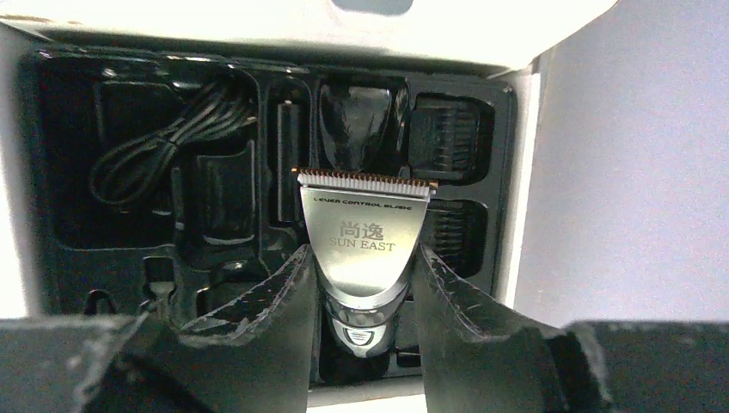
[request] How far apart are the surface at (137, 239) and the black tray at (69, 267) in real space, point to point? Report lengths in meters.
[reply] roughly 0.033m
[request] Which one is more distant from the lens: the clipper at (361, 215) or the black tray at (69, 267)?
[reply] The black tray is farther.
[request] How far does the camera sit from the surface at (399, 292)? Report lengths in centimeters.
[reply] Estimated at 13.7cm.
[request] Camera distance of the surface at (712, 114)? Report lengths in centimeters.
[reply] Depth: 19.7cm.
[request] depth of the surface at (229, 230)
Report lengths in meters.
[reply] That's 0.214m.
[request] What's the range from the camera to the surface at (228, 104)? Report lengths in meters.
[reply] The depth is 0.203m.
